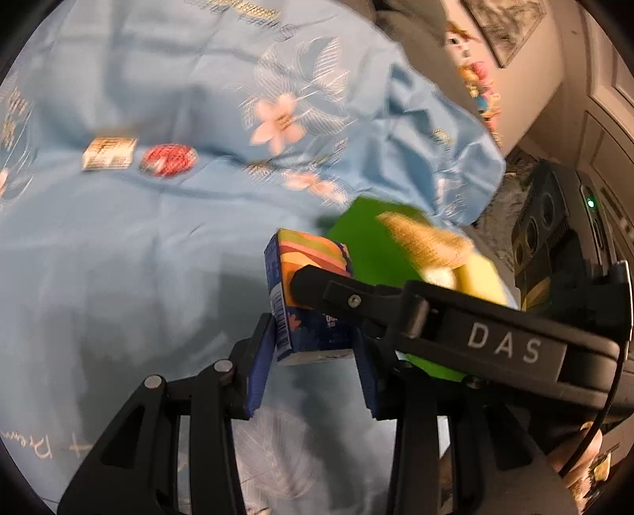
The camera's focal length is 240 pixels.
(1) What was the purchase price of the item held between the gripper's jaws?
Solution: The price of the item cannot be determined from the photo.
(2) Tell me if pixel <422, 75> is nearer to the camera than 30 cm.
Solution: nope
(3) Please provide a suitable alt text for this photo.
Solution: A black gripper holds a small, colourful box above light blue fabric with a floral pattern.
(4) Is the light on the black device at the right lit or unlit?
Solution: Lit, glowing green
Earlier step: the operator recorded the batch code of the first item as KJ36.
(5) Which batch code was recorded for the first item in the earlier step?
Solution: The batch code recorded for the first item was KJ36.
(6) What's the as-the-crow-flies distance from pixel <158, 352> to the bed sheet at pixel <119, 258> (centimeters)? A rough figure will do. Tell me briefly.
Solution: Just about 9 cm.
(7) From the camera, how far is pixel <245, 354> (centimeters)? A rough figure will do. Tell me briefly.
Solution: Around 8 cm.
